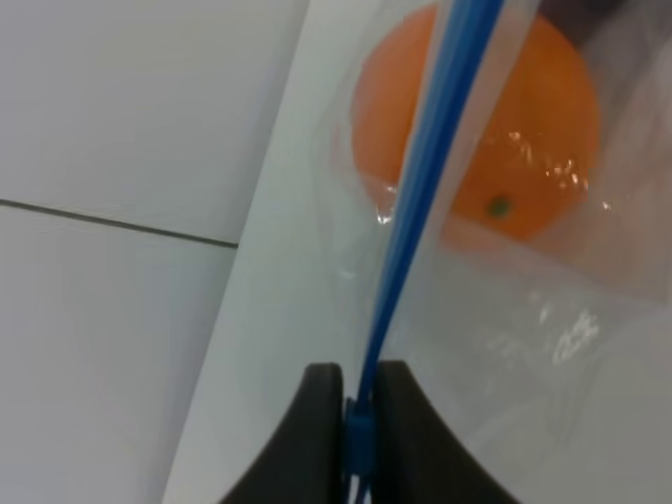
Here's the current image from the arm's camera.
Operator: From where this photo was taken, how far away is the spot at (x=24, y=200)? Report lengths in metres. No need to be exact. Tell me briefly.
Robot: The range from the camera to the spot at (x=24, y=200) is 0.44 m.
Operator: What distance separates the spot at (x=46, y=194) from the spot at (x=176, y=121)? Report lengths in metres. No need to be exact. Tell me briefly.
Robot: Straight-line distance, the spot at (x=46, y=194) to the spot at (x=176, y=121): 0.10 m.
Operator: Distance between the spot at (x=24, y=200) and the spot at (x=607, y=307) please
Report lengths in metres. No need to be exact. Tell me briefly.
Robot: Taking depth into account, the spot at (x=24, y=200) and the spot at (x=607, y=307) are 0.38 m apart.
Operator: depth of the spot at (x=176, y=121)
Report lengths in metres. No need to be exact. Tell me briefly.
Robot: The distance between the lens and the spot at (x=176, y=121) is 0.46 m.
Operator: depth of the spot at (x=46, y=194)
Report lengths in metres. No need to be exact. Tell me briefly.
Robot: The spot at (x=46, y=194) has a depth from the camera of 0.44 m.
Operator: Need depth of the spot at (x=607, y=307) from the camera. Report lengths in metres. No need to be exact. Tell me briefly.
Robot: From the lens, the spot at (x=607, y=307) is about 0.21 m away.
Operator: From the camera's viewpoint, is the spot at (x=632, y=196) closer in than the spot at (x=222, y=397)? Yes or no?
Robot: Yes.
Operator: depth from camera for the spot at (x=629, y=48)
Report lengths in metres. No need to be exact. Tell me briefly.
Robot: In camera coordinates, the spot at (x=629, y=48) has a depth of 0.22 m.
